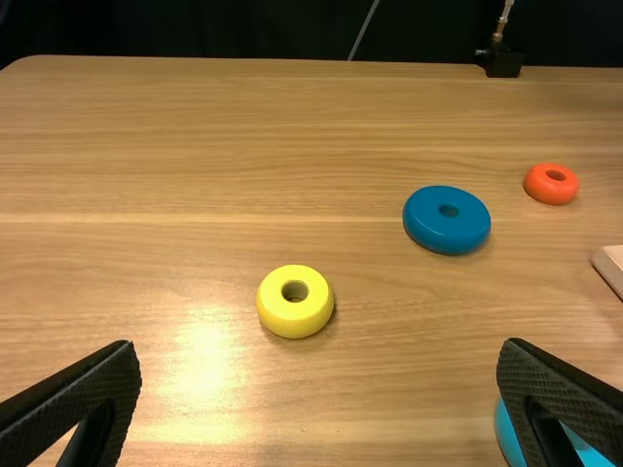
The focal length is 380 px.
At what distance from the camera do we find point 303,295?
23.9cm

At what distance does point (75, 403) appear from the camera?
0.06m

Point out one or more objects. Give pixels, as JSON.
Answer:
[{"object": "yellow ring", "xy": [278, 309]}]

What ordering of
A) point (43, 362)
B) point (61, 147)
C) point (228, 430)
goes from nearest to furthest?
point (228, 430) < point (43, 362) < point (61, 147)

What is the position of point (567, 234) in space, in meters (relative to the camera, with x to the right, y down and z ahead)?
(0.205, 0.003, 0.306)

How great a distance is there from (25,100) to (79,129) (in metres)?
0.11

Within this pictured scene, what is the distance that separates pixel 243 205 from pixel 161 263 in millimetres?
82

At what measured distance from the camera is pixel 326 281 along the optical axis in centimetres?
24.0

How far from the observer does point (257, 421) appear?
7.71 inches

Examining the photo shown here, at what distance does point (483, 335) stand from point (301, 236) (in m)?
0.14

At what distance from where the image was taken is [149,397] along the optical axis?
0.666ft

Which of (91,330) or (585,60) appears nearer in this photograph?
(91,330)

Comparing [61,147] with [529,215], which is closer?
[529,215]

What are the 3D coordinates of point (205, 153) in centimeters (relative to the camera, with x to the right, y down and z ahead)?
(-10.7, -7.7, 37.5)

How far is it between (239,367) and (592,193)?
0.35 metres

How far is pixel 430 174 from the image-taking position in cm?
36.1

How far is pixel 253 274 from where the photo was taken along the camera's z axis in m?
0.27

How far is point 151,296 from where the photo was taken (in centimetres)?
25.0
